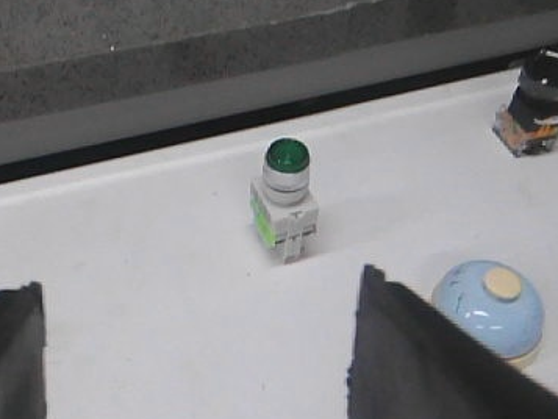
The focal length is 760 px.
Tell me how far into the scene the bell at (490, 308) sits, measured from the camera. Report lengths in cm. Roughly is fine. Leave out the unit.
43
I want to know how far point (549, 358) is from the camera. Report lengths in cm. Roughly is fine. Leave out the unit.
46
Distance from point (299, 200) to the bell at (490, 308)? Report lengths in cm. Roughly is fine. Leave out the unit.
12
Depth estimate for point (174, 199), please. Report lengths in cm. Roughly is fine. Leave out the unit.
52
Depth reading at point (299, 200)? Report lengths in cm. Roughly is fine. Leave out the unit.
45
Need the camera-distance difference: point (352, 100) minus point (200, 10). Report lengths in cm. Roughly is fine. Leave out the unit.
10
how far away is point (430, 121) from the camera in this shot
Report lengths in cm. Roughly is fine. Leave out the unit.
59
